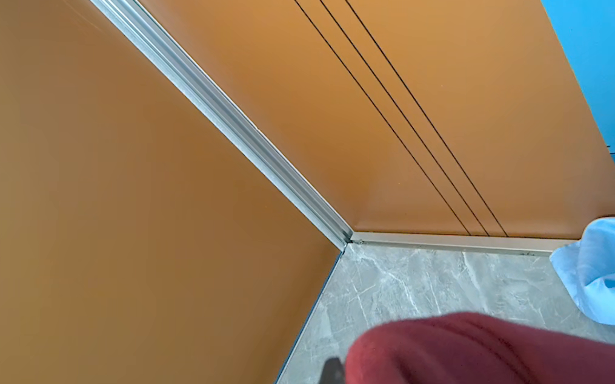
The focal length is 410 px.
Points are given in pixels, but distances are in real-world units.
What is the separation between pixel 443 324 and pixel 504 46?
0.406 metres

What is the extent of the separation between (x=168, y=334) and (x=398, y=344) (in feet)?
2.557

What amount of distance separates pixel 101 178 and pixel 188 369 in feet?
1.169

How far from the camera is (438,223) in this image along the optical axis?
76.4 cm

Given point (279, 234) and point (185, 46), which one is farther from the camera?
point (279, 234)

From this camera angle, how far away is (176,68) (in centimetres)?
78.0

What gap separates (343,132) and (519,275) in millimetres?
353

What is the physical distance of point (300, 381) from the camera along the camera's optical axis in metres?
0.792

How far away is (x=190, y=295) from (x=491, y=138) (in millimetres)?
596

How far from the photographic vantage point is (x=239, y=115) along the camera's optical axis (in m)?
0.839

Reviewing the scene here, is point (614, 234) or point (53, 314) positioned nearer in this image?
point (614, 234)

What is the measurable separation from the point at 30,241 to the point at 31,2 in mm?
353

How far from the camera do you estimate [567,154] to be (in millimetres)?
477

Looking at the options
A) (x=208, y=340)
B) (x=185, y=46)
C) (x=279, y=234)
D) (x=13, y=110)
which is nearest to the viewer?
(x=13, y=110)

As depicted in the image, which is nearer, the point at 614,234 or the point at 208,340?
the point at 614,234

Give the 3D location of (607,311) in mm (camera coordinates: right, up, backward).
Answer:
(334, -123, -429)

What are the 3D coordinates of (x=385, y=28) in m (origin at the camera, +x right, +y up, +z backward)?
(0.099, 0.192, -0.484)

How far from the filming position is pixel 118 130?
2.459 ft

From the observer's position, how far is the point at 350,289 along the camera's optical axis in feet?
2.777

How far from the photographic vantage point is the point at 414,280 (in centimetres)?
73.7

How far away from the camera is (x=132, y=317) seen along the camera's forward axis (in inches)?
29.91

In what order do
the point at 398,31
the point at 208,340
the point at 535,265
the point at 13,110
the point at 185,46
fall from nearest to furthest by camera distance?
the point at 398,31, the point at 535,265, the point at 13,110, the point at 185,46, the point at 208,340

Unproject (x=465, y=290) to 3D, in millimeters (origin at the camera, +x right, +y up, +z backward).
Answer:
(258, -147, -649)
